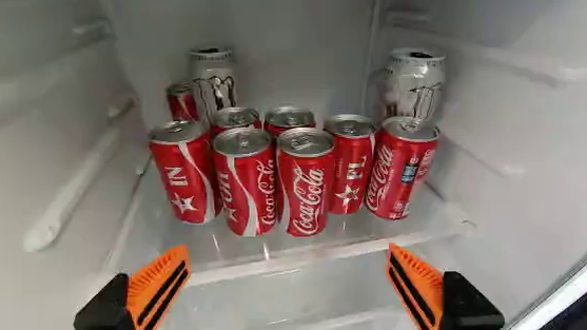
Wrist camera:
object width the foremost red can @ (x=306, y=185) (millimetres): 48
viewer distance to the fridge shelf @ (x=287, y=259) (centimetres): 25.3
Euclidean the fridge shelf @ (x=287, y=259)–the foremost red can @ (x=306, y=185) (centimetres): 8.1
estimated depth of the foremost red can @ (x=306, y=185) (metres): 0.225
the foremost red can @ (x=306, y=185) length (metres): 0.112
